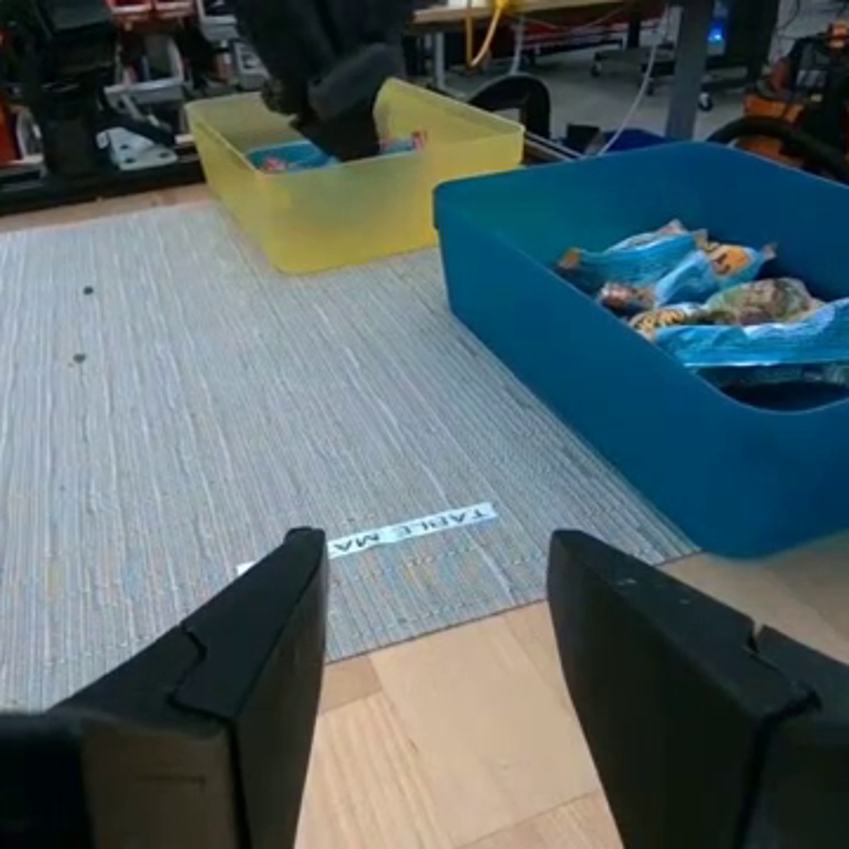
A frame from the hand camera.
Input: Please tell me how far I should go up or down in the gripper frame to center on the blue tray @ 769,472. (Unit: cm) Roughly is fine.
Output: 4 centimeters down.
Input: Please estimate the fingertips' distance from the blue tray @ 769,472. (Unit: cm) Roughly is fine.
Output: 17 centimeters.
